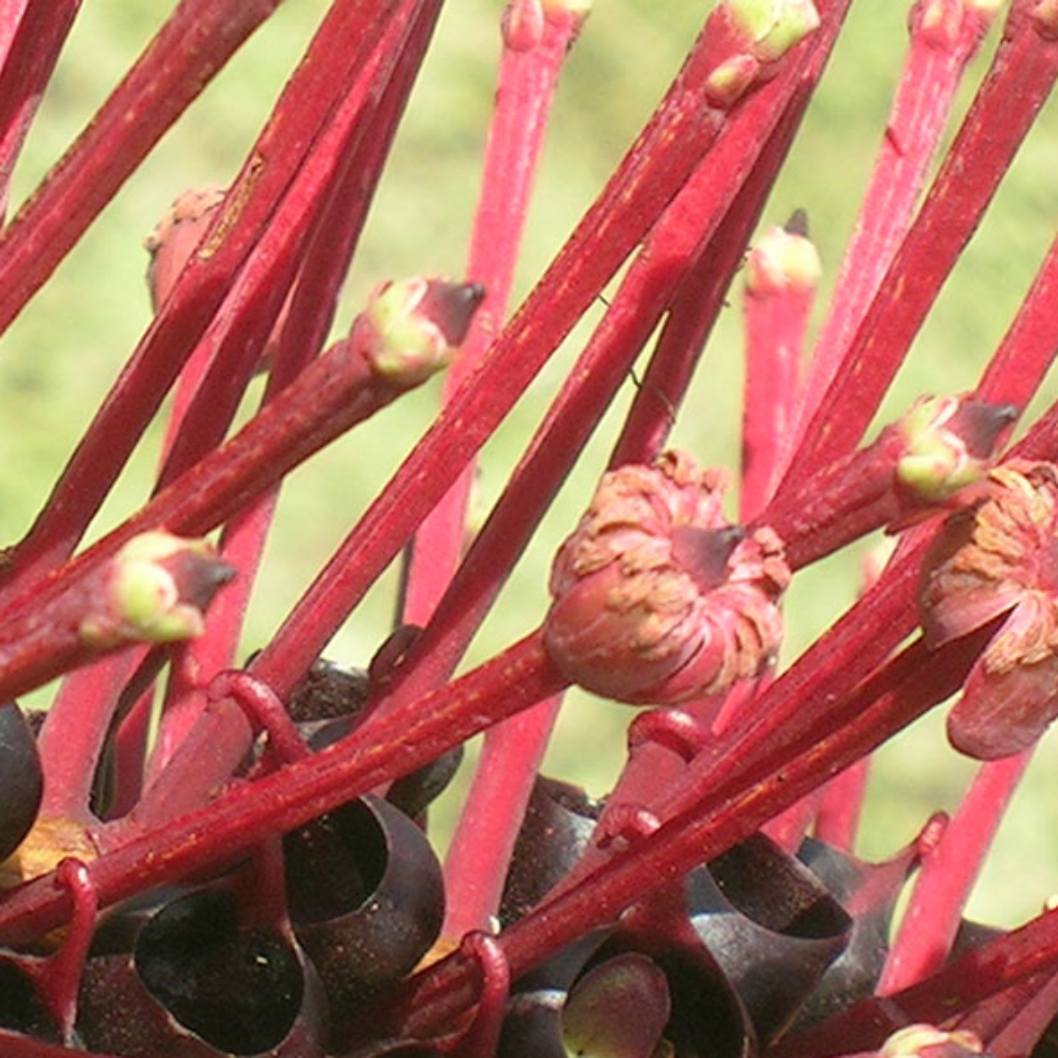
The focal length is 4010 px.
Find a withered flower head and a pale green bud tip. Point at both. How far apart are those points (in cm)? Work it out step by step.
Withered flower head: pixel (1037, 597), depth ≈ 15.4 cm
Pale green bud tip: pixel (157, 591), depth ≈ 13.4 cm
Gap across the image ≈ 3.3 cm
Depth gap = 15.4 - 13.4 = 2.0 cm
Straight-line distance = √(gap across the image² + depth gap²) = √(3.3² + 2.0²) = 3.9 cm
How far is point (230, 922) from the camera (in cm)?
17.7
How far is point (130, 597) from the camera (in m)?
0.134
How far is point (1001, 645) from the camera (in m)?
0.154
